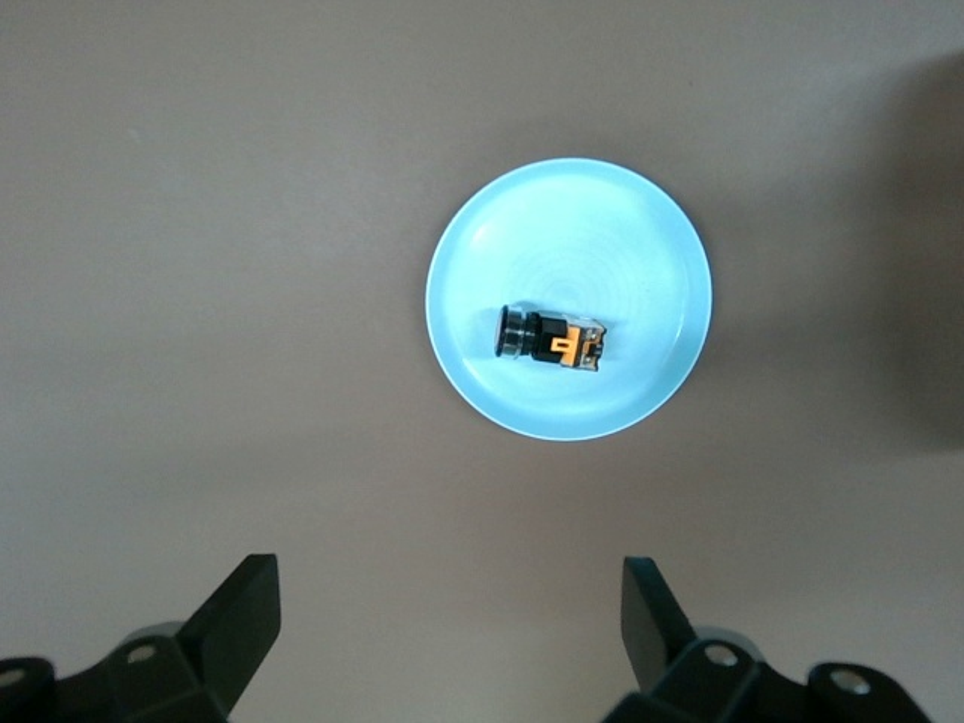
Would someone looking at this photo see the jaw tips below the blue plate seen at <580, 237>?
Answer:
Yep.
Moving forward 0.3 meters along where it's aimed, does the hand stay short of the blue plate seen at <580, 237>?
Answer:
nope
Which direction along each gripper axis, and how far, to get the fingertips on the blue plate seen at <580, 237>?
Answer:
You'd move 7.2 centimeters to the right, 12.9 centimeters up and 23.3 centimeters forward.
